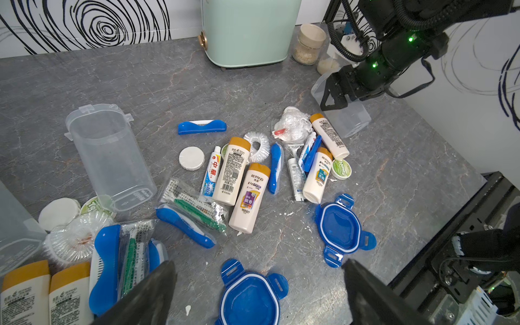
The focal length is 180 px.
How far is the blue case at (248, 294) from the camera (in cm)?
26.4
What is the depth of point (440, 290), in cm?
31.8
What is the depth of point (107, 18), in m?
0.434
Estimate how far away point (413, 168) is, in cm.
44.6
